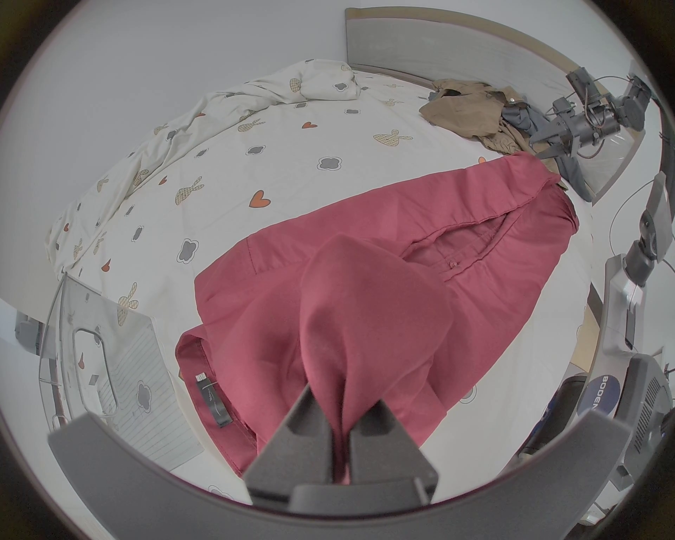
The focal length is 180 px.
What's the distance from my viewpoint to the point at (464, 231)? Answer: Looks like 21.4 cm.
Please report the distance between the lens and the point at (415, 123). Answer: Close to 36.0 cm.
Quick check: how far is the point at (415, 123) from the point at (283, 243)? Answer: I'd say 46.1 cm.
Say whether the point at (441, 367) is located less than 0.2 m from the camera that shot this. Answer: Yes
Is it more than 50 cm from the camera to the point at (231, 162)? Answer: No
